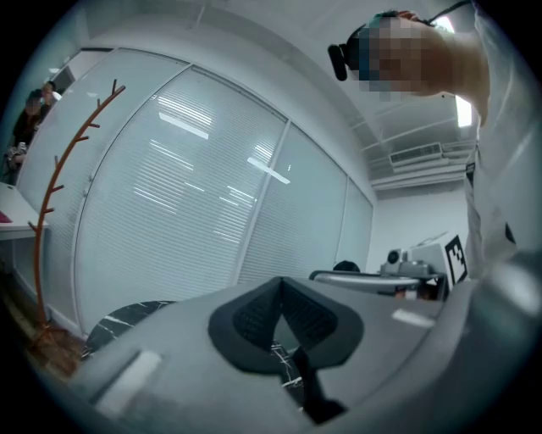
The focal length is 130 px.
[INFO] the spot at pixel column 291, row 127 z-depth: 1326 mm
[INFO] the spot at pixel column 270, row 205–the spot at pixel column 291, row 127 distance: 999 mm
[INFO] the spot at pixel column 306, row 185 distance to camera: 1383 mm
[INFO] further back: the spot at pixel column 270, row 205 or the spot at pixel column 220, row 186: the spot at pixel column 270, row 205
[INFO] the spot at pixel column 300, row 247-the spot at pixel column 158, row 253 closer to camera: the spot at pixel column 158, row 253
[INFO] the spot at pixel column 161, row 153 depth value: 694 mm
